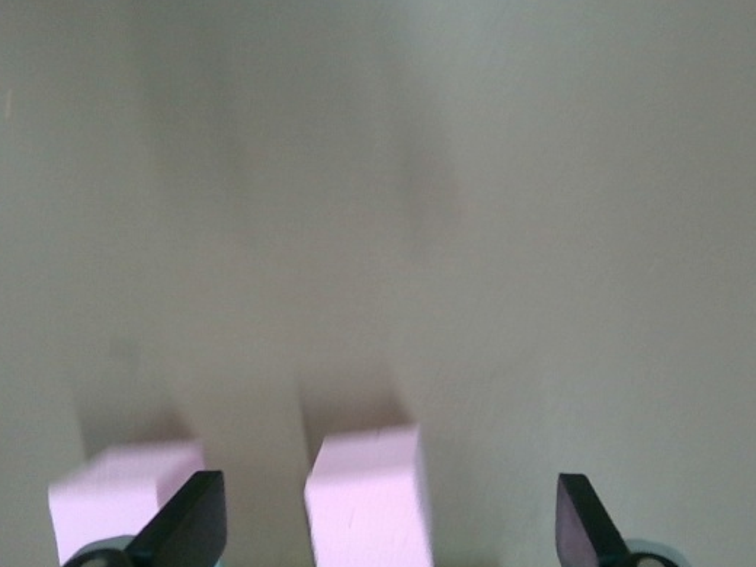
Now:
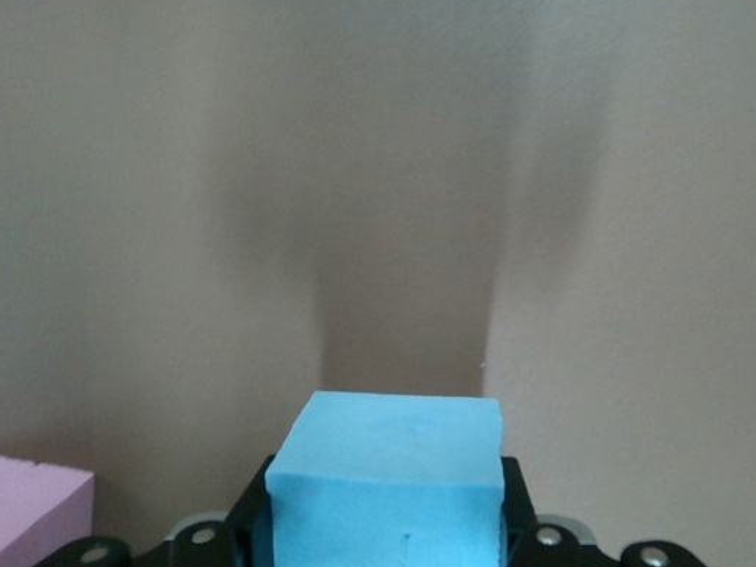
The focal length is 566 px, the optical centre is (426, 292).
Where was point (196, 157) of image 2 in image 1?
[434, 195]
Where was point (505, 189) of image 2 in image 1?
[632, 151]
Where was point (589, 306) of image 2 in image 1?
[709, 205]
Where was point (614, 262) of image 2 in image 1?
[715, 173]
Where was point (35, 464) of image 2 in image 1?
[376, 436]
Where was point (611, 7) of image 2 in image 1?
[660, 22]
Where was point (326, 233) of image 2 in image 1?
[529, 215]
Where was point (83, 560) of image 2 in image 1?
on the gripper
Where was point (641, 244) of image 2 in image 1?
[728, 156]
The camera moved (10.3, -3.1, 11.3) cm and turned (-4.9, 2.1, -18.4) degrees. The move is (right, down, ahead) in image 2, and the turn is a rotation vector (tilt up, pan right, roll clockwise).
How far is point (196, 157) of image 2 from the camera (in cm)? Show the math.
In image 1: (434, 195)
Lens distortion: small
Without the rotation = (434, 195) rotated by (4.9, -2.1, 18.4) degrees = (452, 150)
Disparity in x = 452 - 196 = 256 px
Pixels from centre = 452 - 426 = 26 px
Depth = (focal length × move right - pixels from centre × move ahead) / disparity = (566 × 10.3 - 26 × 11.3) / 256 = (5829.8 - 293.8) / 256 = 5536 / 256 = 21.6 cm
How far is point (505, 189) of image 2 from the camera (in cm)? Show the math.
In image 1: (632, 151)
Lens distortion: small
Without the rotation = (632, 151) rotated by (4.9, -2.1, 18.4) degrees = (655, 172)
Disparity in x = 655 - 505 = 150 px
Pixels from centre = 655 - 426 = 229 px
Depth = (focal length × move right - pixels from centre × move ahead) / disparity = (566 × 10.3 - 229 × 11.3) / 150 = (5829.8 - 2587.7) / 150 = 3242.1 / 150 = 21.6 cm
